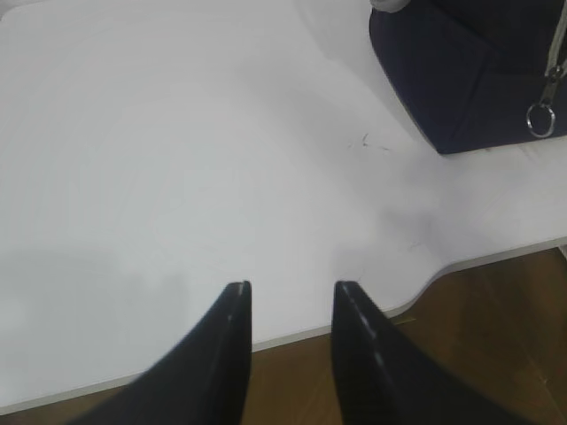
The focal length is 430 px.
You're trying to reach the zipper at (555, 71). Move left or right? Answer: Right
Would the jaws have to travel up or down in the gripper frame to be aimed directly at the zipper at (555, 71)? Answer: Up
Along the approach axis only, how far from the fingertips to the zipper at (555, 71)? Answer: 0.249 meters
